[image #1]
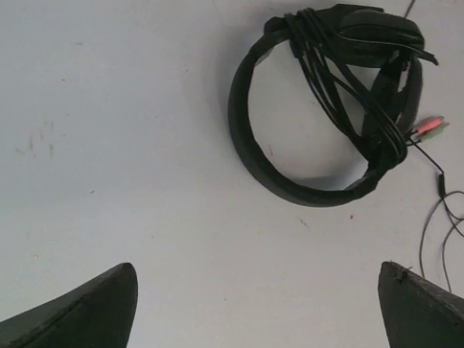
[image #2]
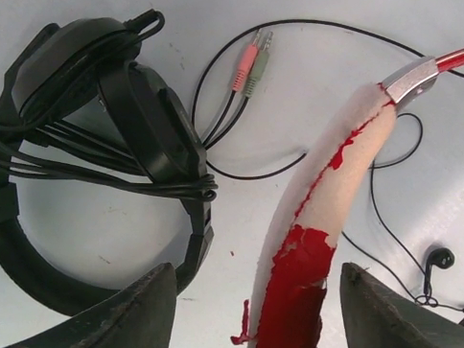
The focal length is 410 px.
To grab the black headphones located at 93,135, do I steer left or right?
Left.

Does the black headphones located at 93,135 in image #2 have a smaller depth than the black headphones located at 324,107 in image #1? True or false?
True.

